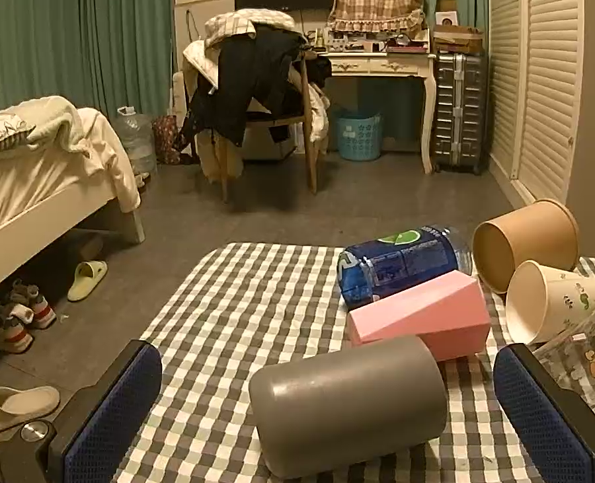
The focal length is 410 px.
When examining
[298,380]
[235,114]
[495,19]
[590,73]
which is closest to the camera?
[298,380]

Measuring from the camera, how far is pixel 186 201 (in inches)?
83.95

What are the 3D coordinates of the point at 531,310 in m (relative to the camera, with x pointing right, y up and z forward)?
(0.197, -0.061, 0.301)

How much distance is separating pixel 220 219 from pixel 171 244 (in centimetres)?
29.9

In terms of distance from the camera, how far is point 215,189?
2.294 m

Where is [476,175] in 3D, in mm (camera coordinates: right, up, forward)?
(1093, 403, 2304)

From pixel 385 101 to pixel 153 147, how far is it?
5.403ft

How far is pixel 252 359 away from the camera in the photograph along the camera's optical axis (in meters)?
0.322

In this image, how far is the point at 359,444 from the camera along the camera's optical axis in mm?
198

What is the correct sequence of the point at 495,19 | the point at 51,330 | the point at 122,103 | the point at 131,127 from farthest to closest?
1. the point at 122,103
2. the point at 131,127
3. the point at 495,19
4. the point at 51,330

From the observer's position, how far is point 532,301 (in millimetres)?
299

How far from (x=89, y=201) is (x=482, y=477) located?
4.865ft

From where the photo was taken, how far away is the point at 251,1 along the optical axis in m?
2.511

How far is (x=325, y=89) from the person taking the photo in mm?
2641

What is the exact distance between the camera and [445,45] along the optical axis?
205.3 cm

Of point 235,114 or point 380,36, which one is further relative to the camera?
point 380,36

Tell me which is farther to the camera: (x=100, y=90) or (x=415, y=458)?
(x=100, y=90)

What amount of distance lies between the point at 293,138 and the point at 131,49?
1756 millimetres

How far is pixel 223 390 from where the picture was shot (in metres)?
0.291

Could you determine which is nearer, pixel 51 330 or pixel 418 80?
pixel 51 330

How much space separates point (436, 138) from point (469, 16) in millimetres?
921

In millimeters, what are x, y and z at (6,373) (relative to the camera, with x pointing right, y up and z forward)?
(-898, -409, 967)

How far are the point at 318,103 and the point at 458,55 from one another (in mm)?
902
